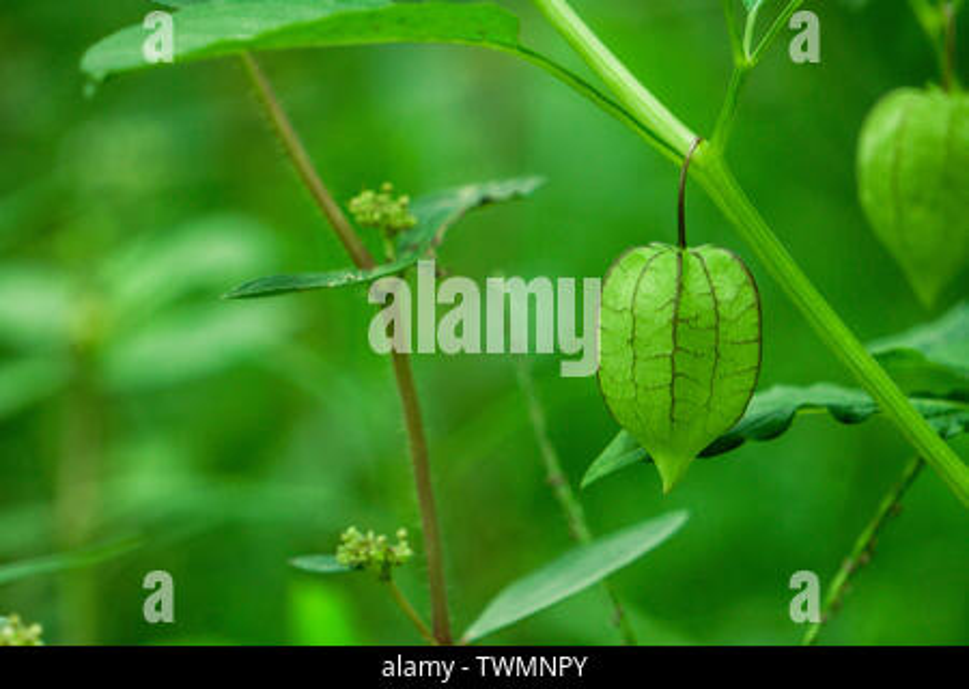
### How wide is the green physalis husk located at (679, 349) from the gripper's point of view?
About 2.0 cm.

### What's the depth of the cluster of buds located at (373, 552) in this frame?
About 25.4 cm.

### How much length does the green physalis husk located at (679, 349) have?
About 3.1 cm.

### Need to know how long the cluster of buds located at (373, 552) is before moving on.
About 1.0 cm.

